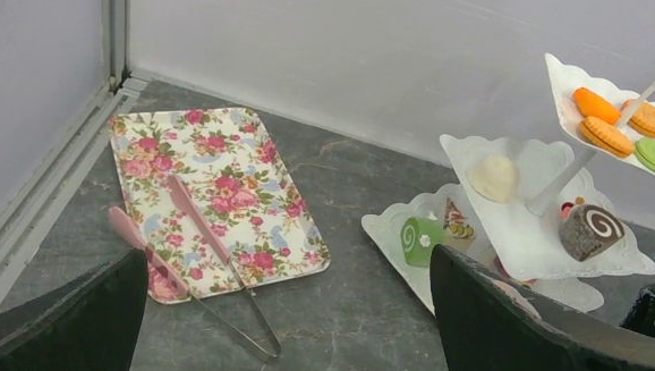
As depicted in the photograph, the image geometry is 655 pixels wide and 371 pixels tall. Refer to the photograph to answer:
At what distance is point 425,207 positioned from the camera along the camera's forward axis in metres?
0.690

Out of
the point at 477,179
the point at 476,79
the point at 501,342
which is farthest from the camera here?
the point at 476,79

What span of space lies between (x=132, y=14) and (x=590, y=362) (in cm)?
76.8

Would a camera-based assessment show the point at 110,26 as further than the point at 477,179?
Yes

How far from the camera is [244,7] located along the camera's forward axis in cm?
68.7

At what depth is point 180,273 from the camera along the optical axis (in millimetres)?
516

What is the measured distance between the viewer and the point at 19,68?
1.678ft

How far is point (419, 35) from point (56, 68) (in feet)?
1.575

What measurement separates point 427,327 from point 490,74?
0.374 meters

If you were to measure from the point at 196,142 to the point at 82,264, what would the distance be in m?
0.234

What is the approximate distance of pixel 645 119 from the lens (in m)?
0.491

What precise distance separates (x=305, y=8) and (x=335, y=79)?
11.6 centimetres

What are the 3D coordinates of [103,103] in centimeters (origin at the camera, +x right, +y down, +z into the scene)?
(-33.7, -12.3, 71.5)

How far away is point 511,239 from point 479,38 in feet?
1.019

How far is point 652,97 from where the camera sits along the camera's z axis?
28.20 inches

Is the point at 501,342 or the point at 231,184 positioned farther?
the point at 231,184

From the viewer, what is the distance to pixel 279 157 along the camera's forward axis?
2.283ft

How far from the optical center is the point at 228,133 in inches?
27.24

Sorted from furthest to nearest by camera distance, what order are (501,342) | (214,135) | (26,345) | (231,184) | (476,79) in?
(476,79) → (214,135) → (231,184) → (501,342) → (26,345)

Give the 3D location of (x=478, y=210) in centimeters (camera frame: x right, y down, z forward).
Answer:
(15.5, 2.6, 51.8)

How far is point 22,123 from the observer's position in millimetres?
543

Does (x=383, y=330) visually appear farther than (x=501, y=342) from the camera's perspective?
Yes

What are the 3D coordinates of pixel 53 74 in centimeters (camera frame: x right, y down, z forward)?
(-34.2, -13.9, 58.9)
